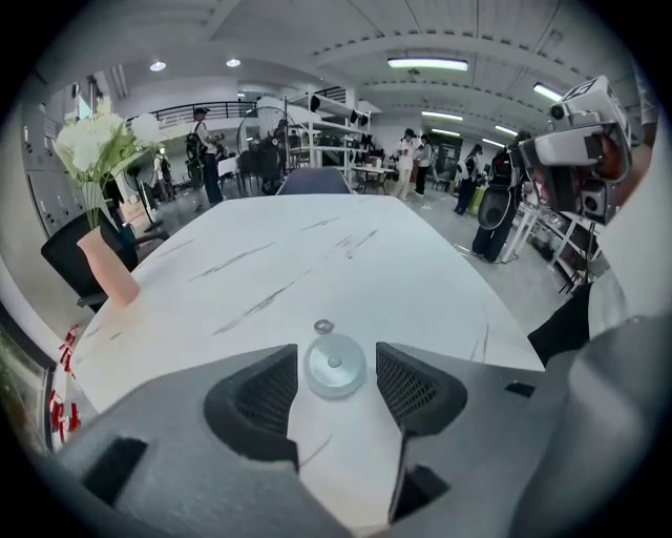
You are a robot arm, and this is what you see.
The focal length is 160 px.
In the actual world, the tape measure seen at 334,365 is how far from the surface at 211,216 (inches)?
21.9
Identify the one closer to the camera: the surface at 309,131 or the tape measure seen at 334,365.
tape measure seen at 334,365
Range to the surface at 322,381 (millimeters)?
113
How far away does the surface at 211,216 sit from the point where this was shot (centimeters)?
42.4
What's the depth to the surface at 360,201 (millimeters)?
507
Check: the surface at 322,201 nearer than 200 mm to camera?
no
